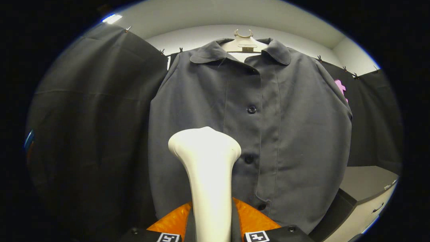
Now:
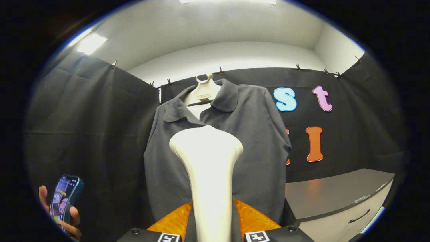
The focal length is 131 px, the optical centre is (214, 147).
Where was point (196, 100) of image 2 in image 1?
[237, 48]
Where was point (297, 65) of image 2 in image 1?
[319, 57]
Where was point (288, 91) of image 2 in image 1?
hidden
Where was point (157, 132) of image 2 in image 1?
[176, 76]
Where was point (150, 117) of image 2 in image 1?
[156, 81]
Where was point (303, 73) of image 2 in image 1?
[323, 64]
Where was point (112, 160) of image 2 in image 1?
[104, 125]
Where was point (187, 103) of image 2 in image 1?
[224, 49]
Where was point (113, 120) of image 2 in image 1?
[114, 80]
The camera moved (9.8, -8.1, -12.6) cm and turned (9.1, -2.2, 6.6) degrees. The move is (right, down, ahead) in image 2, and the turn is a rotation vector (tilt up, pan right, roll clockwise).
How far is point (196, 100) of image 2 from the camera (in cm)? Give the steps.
Same point in image 1: (237, 48)
Lens distortion: too large to triangulate
Depth ≈ 42.0 cm
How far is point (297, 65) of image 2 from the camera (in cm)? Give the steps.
Same point in image 1: (319, 57)
Lens distortion: too large to triangulate
Depth ≈ 93.3 cm
